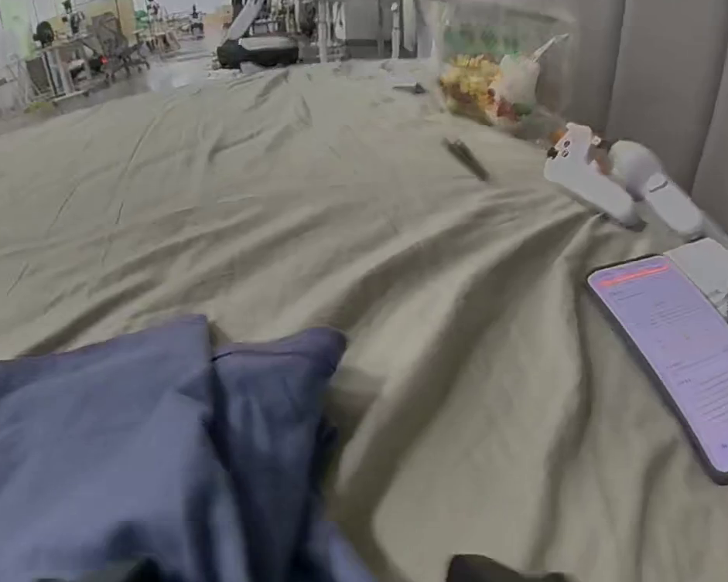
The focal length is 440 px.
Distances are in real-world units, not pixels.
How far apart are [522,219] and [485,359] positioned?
171mm

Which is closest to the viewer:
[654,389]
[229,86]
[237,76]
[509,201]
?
[654,389]

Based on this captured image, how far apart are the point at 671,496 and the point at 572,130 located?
37.0 centimetres

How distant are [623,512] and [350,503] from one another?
0.389ft

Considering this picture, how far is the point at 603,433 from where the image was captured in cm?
18.4

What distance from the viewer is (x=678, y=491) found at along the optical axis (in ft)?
0.52

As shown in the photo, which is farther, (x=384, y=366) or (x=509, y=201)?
(x=509, y=201)

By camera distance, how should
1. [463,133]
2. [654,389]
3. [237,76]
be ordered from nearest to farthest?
[654,389] < [463,133] < [237,76]

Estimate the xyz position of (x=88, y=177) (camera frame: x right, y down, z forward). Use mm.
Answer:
(-313, -147, 439)

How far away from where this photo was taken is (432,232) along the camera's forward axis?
1.034 feet

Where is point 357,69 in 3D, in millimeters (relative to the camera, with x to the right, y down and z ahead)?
(-3, -490, 902)

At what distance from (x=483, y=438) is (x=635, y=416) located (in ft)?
0.29

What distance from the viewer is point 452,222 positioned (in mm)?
328

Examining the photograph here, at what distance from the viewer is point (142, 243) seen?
309 mm

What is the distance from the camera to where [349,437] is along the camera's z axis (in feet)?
0.57

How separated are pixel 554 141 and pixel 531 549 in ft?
1.64

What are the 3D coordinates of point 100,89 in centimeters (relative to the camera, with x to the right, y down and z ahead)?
(-301.5, -259.8, 436.4)

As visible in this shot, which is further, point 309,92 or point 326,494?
point 309,92

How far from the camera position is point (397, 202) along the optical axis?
357 millimetres

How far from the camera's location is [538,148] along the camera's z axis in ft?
1.65

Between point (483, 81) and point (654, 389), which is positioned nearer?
point (654, 389)

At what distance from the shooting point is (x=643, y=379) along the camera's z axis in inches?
8.40

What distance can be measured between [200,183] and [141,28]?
6.84 metres
